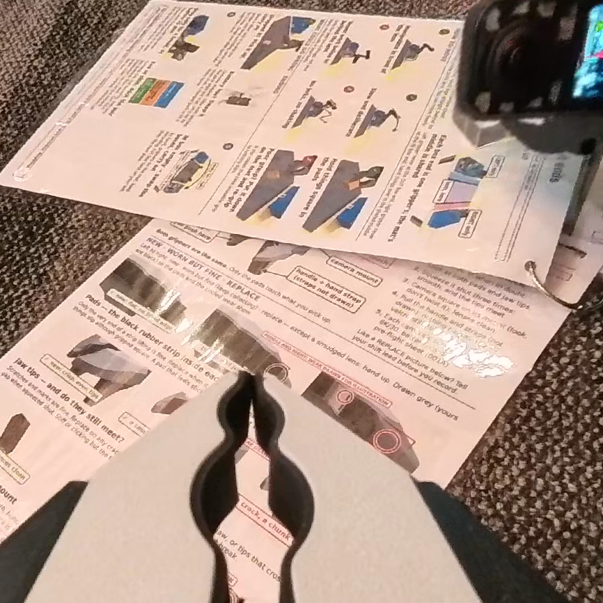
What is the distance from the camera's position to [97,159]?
492 millimetres

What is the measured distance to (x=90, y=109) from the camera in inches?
21.30

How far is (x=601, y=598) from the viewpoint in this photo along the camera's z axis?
0.797 feet

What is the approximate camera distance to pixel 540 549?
0.852 ft

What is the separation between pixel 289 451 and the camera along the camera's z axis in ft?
0.33
